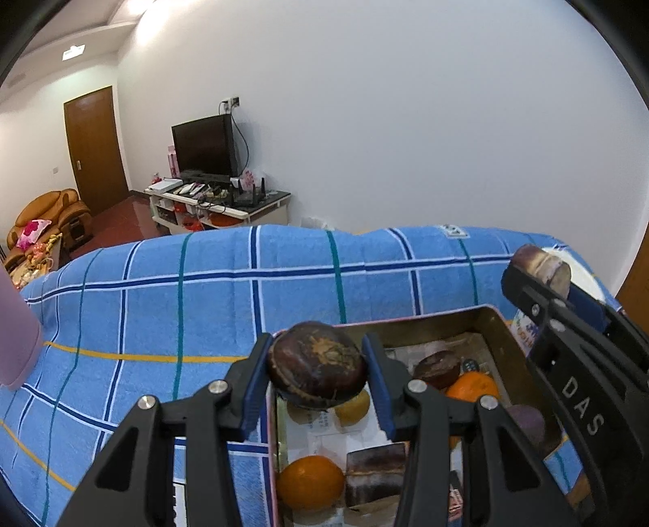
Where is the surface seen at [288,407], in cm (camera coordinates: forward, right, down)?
(17.0, -2.3, 9.9)

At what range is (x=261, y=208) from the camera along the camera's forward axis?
4.313 feet

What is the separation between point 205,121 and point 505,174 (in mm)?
1779

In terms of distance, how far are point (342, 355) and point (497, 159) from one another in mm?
1130

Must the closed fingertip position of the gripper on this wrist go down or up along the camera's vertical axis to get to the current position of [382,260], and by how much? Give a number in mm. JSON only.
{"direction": "up", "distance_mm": 51}

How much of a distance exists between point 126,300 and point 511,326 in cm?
43.7

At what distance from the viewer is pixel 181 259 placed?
23.3 cm

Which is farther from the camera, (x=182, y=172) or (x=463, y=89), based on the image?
(x=182, y=172)

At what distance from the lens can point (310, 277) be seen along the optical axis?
233 millimetres

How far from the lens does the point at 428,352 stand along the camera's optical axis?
0.206m

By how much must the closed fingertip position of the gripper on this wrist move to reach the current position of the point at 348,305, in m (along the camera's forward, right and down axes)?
(0.100, 0.029, -0.008)

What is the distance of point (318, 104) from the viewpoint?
1.065m

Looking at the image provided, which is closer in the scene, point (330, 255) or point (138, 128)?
point (330, 255)

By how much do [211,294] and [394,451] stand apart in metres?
0.202

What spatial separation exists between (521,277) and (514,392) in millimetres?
135

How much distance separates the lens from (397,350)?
20.8 cm

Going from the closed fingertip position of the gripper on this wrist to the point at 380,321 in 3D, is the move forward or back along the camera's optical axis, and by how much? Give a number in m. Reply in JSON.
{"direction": "forward", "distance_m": 0.050}

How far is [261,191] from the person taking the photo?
1375 mm

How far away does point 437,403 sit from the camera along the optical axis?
2.58 inches

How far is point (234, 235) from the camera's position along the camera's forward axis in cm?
24.7

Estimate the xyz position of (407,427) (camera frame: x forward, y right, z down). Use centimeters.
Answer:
(6.2, 2.7, 4.6)

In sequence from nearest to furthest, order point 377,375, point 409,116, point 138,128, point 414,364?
1. point 377,375
2. point 414,364
3. point 409,116
4. point 138,128

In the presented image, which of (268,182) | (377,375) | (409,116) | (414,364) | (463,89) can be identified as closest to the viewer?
(377,375)

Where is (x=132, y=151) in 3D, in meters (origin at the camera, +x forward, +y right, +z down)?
(2.507, -2.691, -1.845)

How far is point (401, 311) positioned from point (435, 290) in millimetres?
43

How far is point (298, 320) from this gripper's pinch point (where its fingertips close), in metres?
0.095

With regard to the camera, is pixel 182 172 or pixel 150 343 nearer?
pixel 150 343
